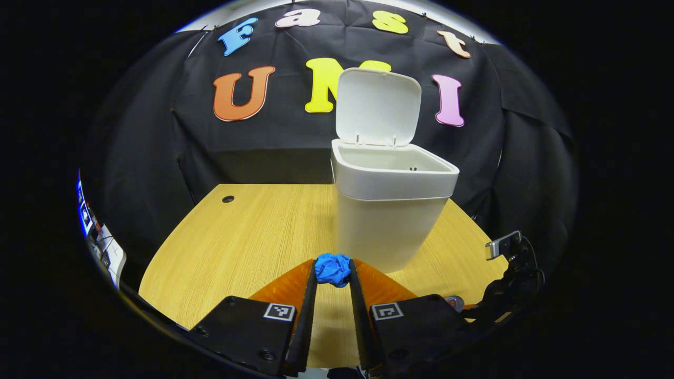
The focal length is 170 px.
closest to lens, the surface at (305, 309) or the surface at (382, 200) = The surface at (305, 309).
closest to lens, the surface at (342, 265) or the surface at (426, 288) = The surface at (342, 265).
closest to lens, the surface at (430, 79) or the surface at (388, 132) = The surface at (388, 132).
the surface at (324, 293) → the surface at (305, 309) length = 24.6 cm.
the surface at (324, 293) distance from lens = 26.9 cm.
